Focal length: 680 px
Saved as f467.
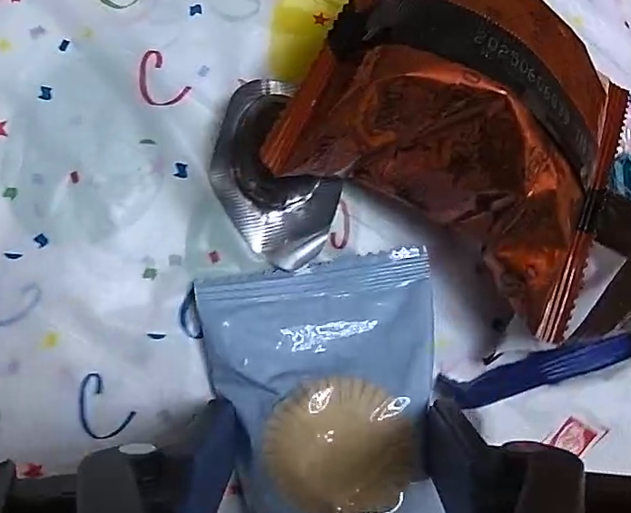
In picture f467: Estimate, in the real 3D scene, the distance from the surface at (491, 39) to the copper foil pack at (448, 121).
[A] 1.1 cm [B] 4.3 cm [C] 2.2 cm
C

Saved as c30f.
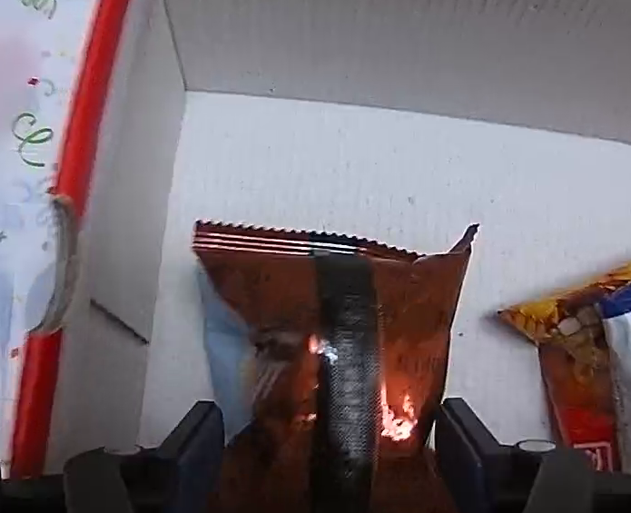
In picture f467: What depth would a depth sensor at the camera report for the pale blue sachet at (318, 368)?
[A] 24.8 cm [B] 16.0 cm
B

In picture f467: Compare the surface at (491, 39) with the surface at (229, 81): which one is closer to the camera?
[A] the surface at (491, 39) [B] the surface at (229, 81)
A

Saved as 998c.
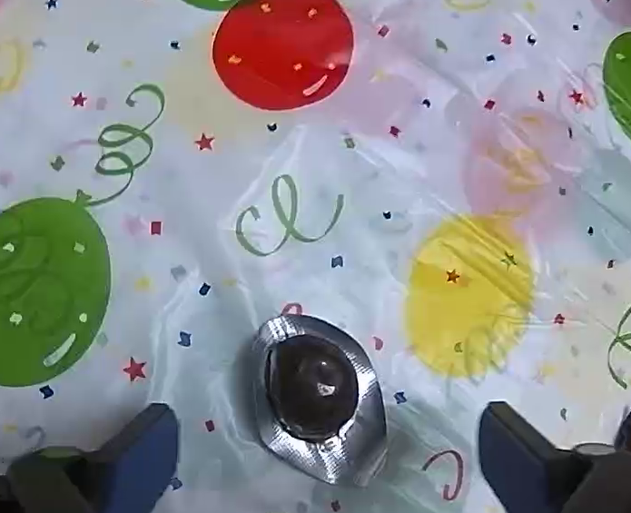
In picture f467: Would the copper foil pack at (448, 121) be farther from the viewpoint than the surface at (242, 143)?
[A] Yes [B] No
B

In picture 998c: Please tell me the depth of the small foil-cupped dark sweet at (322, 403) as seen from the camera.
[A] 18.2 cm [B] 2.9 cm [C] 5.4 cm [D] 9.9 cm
A

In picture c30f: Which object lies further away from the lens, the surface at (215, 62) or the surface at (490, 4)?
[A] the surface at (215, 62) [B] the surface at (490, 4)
A

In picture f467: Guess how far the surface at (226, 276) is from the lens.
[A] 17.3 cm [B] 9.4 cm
A

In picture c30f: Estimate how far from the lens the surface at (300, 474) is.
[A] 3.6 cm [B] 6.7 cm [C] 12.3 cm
C

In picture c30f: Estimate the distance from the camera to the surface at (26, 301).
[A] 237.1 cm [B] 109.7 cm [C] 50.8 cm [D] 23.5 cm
D

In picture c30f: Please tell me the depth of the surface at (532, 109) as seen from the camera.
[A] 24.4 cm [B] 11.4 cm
A

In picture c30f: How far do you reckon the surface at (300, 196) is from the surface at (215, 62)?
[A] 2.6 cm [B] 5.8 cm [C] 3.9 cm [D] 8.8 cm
B

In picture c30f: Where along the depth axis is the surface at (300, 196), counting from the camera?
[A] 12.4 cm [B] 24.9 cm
B

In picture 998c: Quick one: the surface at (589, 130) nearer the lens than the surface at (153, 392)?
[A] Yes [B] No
B

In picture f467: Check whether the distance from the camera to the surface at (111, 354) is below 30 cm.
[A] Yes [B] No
A

